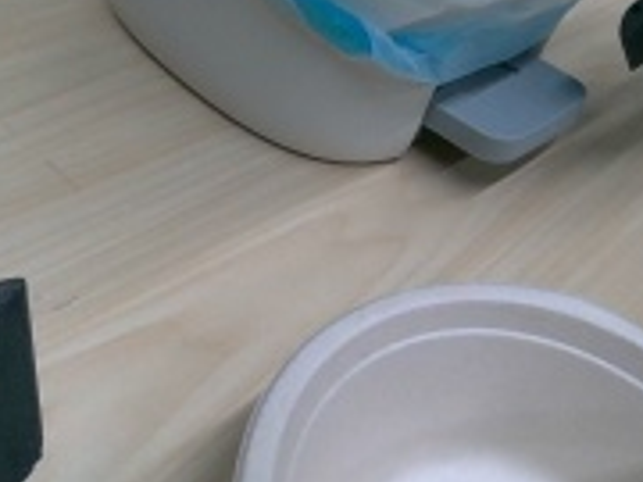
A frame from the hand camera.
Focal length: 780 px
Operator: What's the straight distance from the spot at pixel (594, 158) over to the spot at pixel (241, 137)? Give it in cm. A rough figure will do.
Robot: 15 cm
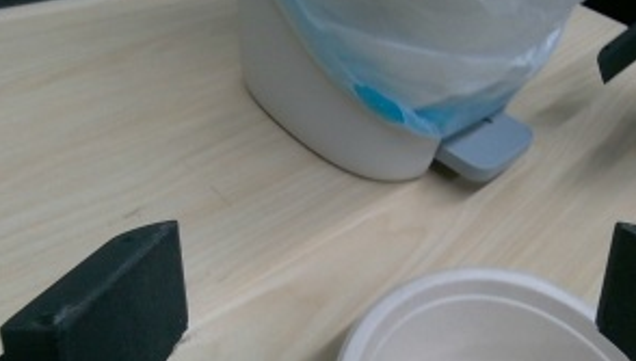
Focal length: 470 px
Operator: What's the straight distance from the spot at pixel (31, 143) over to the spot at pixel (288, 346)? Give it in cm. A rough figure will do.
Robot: 20 cm
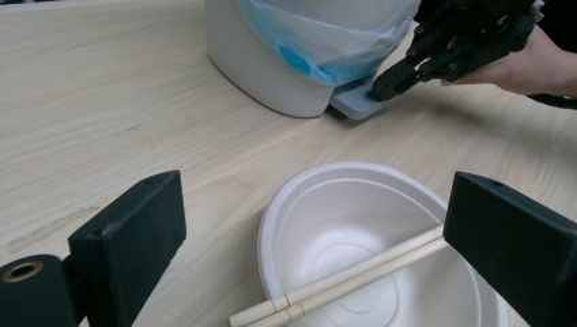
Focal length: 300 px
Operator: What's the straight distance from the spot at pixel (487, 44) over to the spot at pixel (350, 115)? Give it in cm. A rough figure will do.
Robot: 13 cm
